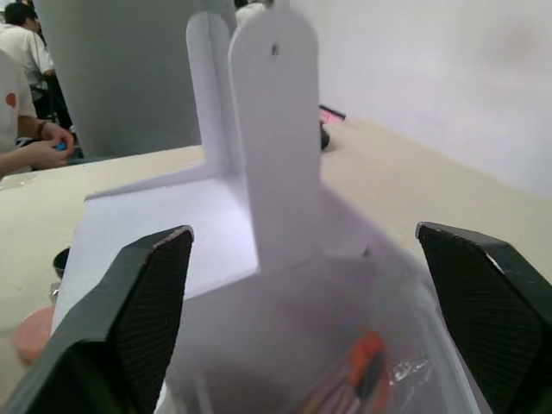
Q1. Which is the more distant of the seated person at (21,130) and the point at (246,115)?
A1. the seated person at (21,130)

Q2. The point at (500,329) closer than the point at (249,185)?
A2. yes

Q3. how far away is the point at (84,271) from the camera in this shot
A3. 20.1 cm

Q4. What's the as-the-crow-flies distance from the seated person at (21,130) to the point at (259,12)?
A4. 110.5 cm

